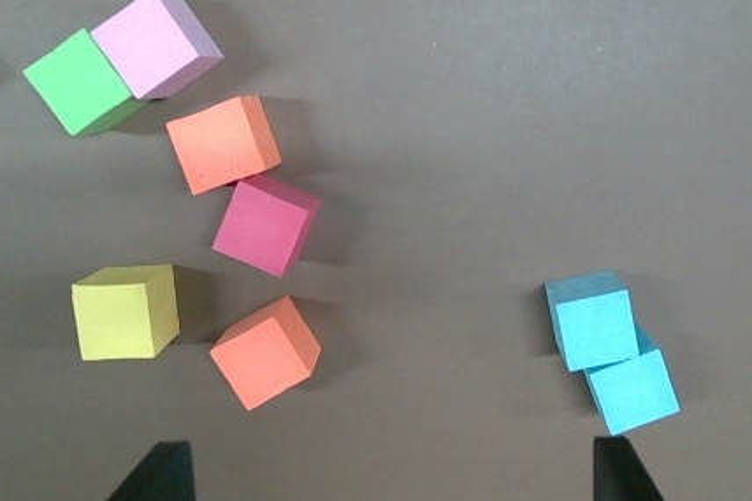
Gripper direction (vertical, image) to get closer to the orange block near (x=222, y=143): up.
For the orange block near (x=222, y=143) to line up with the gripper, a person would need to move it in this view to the right.
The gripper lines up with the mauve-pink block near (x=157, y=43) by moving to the left.
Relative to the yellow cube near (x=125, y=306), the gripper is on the right.
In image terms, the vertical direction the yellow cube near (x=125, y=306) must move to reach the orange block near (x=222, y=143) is up.
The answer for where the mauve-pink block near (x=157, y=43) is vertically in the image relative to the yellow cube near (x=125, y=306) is up.
